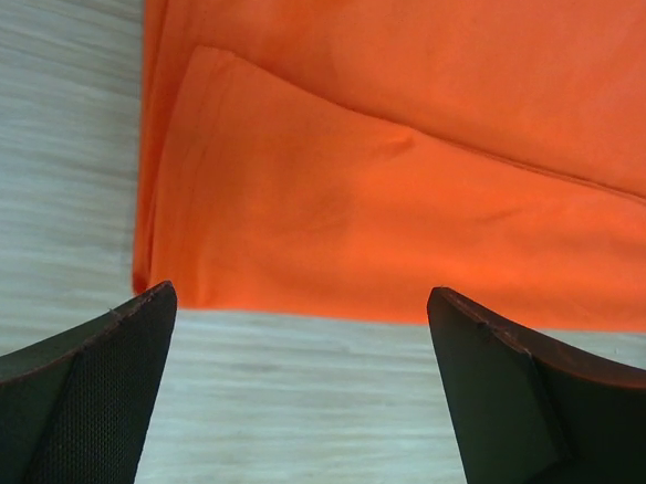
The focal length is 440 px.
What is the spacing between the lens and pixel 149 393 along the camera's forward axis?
0.124 metres

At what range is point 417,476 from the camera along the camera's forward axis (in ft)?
1.057

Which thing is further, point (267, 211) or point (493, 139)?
point (493, 139)

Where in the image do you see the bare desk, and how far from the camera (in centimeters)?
(50, 140), 17.4 centimeters

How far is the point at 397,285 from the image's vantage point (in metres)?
0.251

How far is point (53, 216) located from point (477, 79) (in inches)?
8.36

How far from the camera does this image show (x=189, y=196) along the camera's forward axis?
7.76 inches

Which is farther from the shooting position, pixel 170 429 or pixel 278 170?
pixel 170 429

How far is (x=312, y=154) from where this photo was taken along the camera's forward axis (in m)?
0.209

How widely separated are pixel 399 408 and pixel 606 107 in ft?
0.735

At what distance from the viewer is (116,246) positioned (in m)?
0.197

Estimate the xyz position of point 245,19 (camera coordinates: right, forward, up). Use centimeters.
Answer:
(-3.3, 18.0, 9.3)

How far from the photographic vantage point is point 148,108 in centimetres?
18.0

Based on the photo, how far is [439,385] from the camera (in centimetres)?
29.5

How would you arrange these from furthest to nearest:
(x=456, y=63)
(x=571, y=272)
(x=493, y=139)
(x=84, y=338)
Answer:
(x=571, y=272) > (x=493, y=139) > (x=456, y=63) > (x=84, y=338)

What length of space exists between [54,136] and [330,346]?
0.572 ft

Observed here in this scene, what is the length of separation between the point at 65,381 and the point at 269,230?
141 millimetres

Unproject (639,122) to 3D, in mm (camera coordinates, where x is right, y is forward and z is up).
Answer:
(191, 263, 73)
